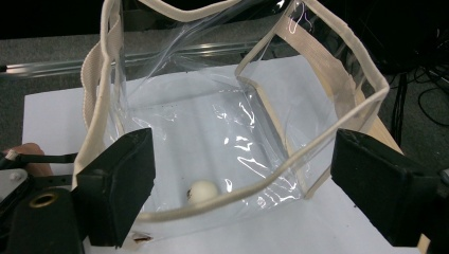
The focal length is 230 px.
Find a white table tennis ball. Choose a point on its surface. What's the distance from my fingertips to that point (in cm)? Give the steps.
Where the fingertips would meet: at (242, 140), depth: about 11.2 cm
White table tennis ball: at (203, 191), depth: about 31.6 cm
Ahead = object depth - fingertip depth = 31.6 - 11.2 = 20.4 cm
Right of the fingertips: about -3.7 cm
Down from the fingertips: about 8.2 cm
Distance = sqrt(ahead^2 + right^2 + down^2) = sqrt(20.4^2 + (-3.7)^2 + 8.2^2) = 22.3 cm
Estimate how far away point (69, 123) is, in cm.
34.6
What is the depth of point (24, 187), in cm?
20.2
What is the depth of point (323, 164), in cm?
36.5
